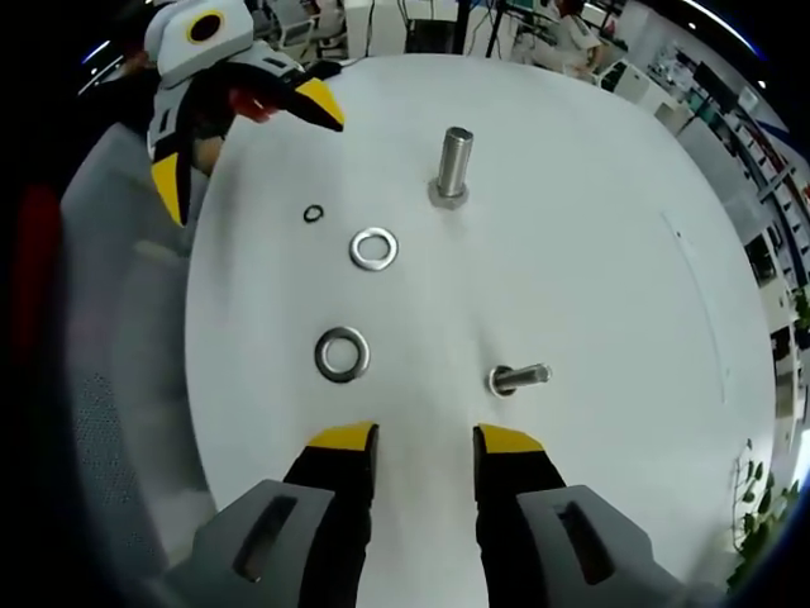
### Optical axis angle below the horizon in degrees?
70°

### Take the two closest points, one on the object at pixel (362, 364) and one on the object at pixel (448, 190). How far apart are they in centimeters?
11.4 cm

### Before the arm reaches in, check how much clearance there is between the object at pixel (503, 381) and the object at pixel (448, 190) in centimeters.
12.3 cm

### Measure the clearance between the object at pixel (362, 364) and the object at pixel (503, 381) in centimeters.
7.5 cm

